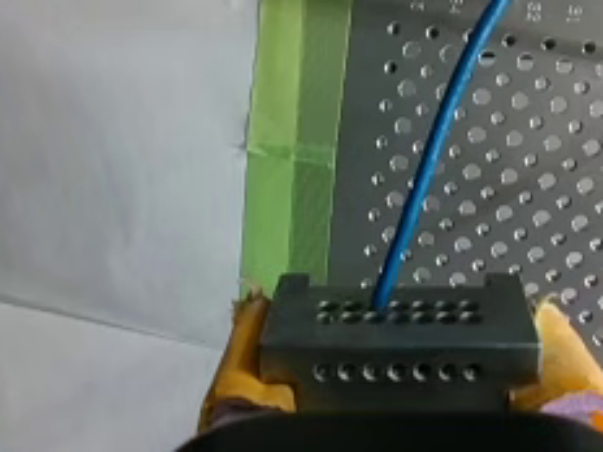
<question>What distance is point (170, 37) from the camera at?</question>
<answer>44.1 cm.</answer>
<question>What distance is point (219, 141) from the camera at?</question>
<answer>44.3 cm.</answer>
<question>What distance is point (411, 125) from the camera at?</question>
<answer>41.5 cm.</answer>
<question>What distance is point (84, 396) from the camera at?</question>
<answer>49.8 cm.</answer>
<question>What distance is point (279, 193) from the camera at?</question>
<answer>43.9 cm.</answer>
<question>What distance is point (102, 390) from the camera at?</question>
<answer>49.4 cm.</answer>
